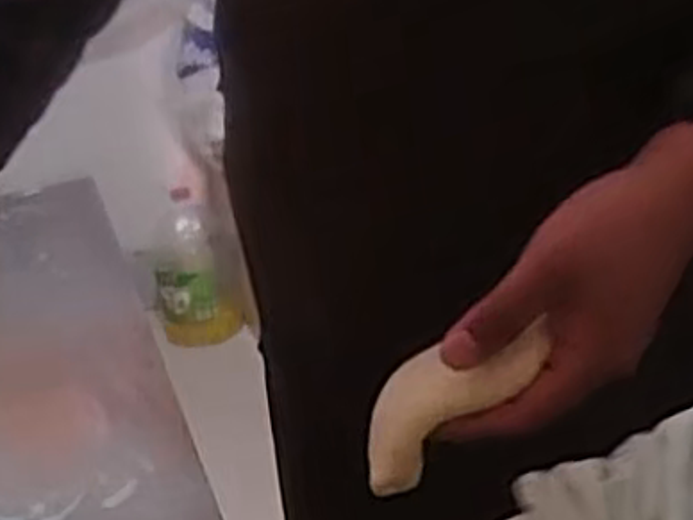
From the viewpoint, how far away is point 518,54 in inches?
27.99

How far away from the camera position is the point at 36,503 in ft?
2.253

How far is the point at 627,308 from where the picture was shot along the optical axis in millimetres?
566

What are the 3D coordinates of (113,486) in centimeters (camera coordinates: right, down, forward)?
(-14.9, 14.5, 70.4)

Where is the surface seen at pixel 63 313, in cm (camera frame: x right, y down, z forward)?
(-26.1, 4.9, 102.1)

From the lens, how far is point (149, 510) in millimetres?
685

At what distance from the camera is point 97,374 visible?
2.915ft

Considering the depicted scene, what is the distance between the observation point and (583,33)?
2.328ft

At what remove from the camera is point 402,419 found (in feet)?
1.847

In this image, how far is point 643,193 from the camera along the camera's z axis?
1.805 ft

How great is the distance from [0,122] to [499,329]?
1.340ft

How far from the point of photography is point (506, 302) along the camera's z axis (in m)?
0.544

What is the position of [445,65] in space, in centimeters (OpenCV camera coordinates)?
(5.6, -11.4, 70.0)

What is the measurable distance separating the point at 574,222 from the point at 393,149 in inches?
8.58
